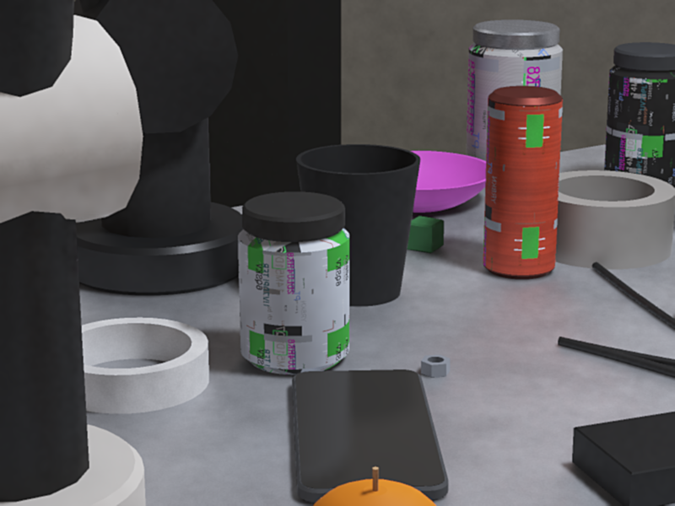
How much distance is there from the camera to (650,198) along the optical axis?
112.6 centimetres

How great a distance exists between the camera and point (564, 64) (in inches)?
142.63

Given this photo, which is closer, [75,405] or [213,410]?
[75,405]

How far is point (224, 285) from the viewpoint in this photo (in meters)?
1.085

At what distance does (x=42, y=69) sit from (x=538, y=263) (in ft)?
1.763

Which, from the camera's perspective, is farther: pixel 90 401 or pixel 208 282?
pixel 208 282

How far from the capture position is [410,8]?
3.679 m

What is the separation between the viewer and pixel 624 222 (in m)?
1.108

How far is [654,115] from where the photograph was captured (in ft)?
4.075

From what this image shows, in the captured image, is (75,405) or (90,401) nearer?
(75,405)

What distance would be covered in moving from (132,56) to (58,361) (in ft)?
1.253

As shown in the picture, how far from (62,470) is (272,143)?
201.5cm

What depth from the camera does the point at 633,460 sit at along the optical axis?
29.86 inches

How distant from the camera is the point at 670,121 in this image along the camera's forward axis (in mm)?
1246

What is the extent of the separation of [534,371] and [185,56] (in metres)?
0.321

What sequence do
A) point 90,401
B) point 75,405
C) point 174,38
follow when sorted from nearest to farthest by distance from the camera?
point 75,405 < point 90,401 < point 174,38

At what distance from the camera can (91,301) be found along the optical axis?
3.452ft

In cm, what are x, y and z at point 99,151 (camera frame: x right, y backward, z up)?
(-10.3, -65.4, 4.4)

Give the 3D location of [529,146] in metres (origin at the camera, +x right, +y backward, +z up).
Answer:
(0.135, -1.062, 0.075)

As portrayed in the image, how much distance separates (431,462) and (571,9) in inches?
115.01

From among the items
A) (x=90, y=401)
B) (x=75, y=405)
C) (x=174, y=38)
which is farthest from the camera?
(x=174, y=38)

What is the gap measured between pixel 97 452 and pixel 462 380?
26.3cm

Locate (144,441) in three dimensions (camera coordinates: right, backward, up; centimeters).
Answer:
(-10.6, -83.2, -10.4)
